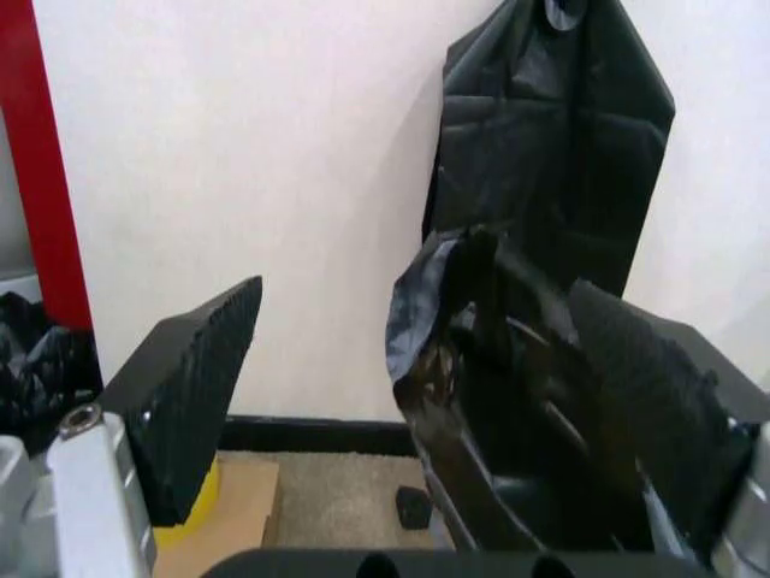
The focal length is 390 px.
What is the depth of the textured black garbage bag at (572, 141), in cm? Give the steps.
Actual size ≈ 27.5 cm
Edges: (441, 124), (662, 154)
Apparent size = √((662 - 441)² + (154 - 124)²) = 223 px
Depth = focal length · actual size / apparent size = 390 · 27.5 / 223 = 48.1 cm
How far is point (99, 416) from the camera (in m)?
0.068
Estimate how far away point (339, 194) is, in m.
0.519
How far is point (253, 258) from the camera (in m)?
0.537
